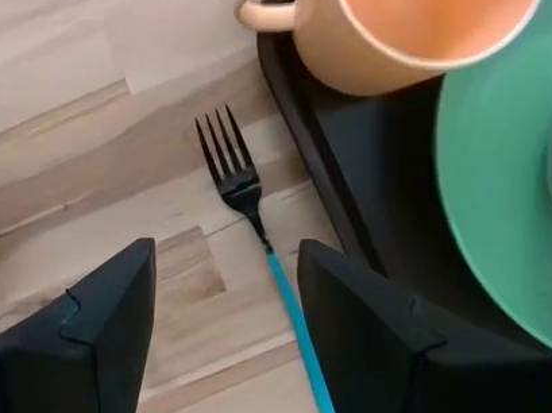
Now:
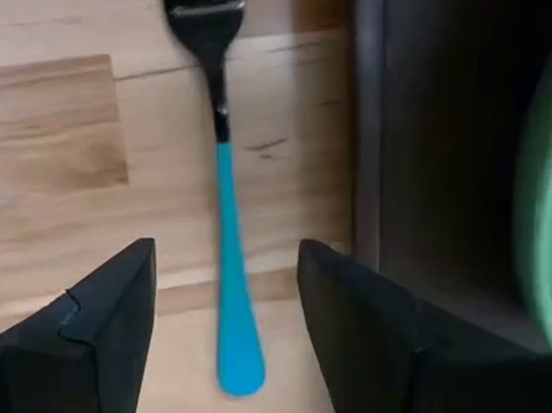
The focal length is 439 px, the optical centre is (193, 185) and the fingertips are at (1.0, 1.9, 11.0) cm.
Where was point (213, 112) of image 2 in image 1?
[261, 239]
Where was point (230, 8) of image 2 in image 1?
[253, 187]
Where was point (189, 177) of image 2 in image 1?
[259, 278]
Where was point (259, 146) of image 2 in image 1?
[294, 251]
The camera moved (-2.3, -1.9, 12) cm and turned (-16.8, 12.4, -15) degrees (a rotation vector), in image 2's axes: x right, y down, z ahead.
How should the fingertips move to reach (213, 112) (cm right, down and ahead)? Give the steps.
Match in image 1: (261, 239)
Lens distortion: small
Without the rotation = (261, 239) rotated by (16.8, -12.4, 15) degrees = (167, 114)
Disparity in x = 167 - 213 = -46 px
Pixels from centre = 167 - 193 = -26 px
Depth = (focal length × move right - pixels from centre × move ahead) / disparity = (439 × (-2.3) - (-26) × 12) / (-46) = (-1009.7 - (-312)) / (-46) = -697.7 / (-46) = 15.2 cm
Right of the camera = (x - centre x) × depth / focal length = (213 - 193) × 15.2 / 439 = 0.7 cm
Down from the camera = (y - centre y) × depth / focal length = (112 - 185) × 15.2 / 439 = -2.5 cm
From the fingertips = (right, down, depth) - fingertips = (0.7, -2.5, 15.2) - (1.0, 1.9, 11.0) = (-0.3, -4.4, 4.2) cm
If I closed now, would that point be between the fingertips? no
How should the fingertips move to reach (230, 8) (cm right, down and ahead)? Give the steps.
Match in image 1: (253, 187)
Lens distortion: small
Without the rotation = (253, 187) rotated by (16.8, -12.4, 15) degrees = (173, 60)
Disparity in x = 173 - 230 = -57 px
Pixels from centre = 173 - 193 = -20 px
Depth = (focal length × move right - pixels from centre × move ahead) / disparity = (439 × (-2.3) - (-20) × 12) / (-57) = (-1009.7 - (-240)) / (-57) = -769.7 / (-57) = 13.5 cm
Right of the camera = (x - centre x) × depth / focal length = (230 - 193) × 13.5 / 439 = 1.1 cm
Down from the camera = (y - centre y) × depth / focal length = (8 - 185) × 13.5 / 439 = -5.4 cm
From the fingertips = (right, down, depth) - fingertips = (1.1, -5.4, 13.5) - (1.0, 1.9, 11.0) = (0.1, -7.3, 2.5) cm
If I closed now, would that point be between the fingertips? no
